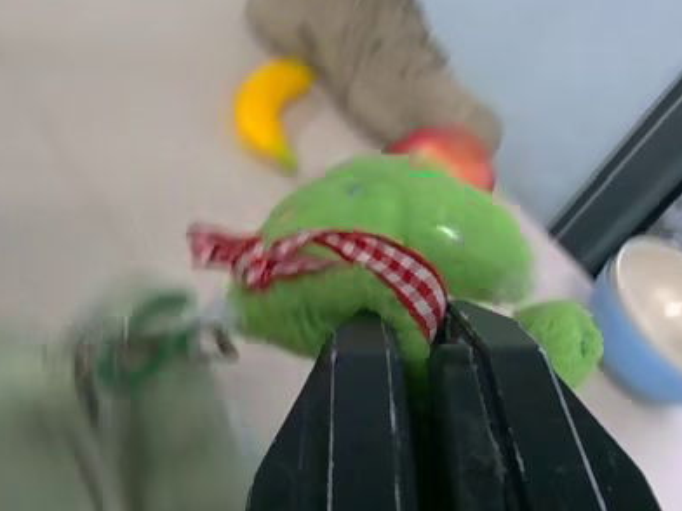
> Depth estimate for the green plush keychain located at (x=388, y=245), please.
roughly 9.6 centimeters
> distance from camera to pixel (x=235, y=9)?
roughly 64.3 centimeters
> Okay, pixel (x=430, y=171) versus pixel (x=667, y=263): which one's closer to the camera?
pixel (x=430, y=171)
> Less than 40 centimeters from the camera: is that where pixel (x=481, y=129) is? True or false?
false
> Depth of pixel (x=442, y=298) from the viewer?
roughly 9.1 centimeters
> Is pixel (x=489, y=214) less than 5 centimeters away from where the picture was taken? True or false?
false
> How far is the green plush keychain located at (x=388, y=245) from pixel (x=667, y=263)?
roughly 52.2 centimeters
